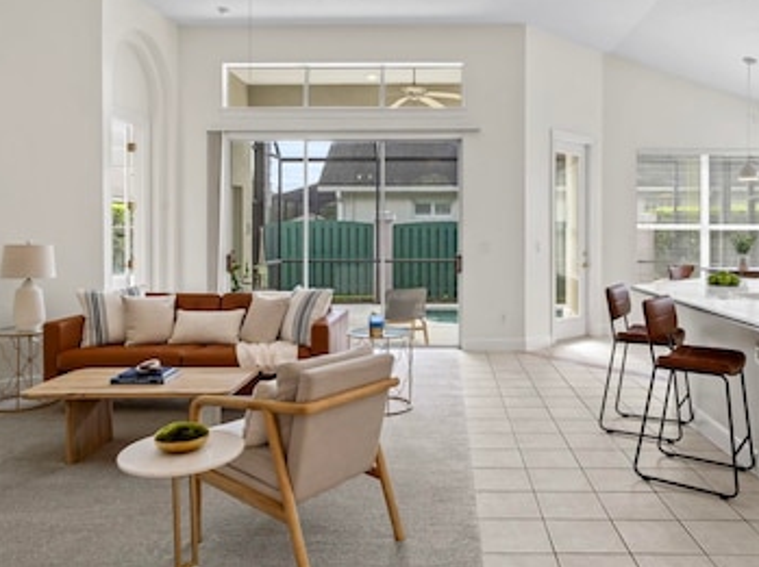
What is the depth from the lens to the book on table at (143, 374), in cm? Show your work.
Opposite edges: (114, 375), (174, 375)
Physical size parallel to the image plane: about 35.0 cm
Apparent size = 174 - 114 = 60 px
Focal length: about 660 px
Distance = focal length * physical size / apparent size = 660 * 35.0 / 60 = 385.0 cm
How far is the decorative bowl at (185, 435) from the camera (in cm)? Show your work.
Opposite edges: (153, 440), (209, 433)
Physical size parallel to the image plane: about 19.3 cm
Apparent size = sqrt((209 - 153)^2 + (440 - 433)^2) = 56 px
Distance = focal length * physical size / apparent size = 660 * 19.3 / 56 = 227.5 cm
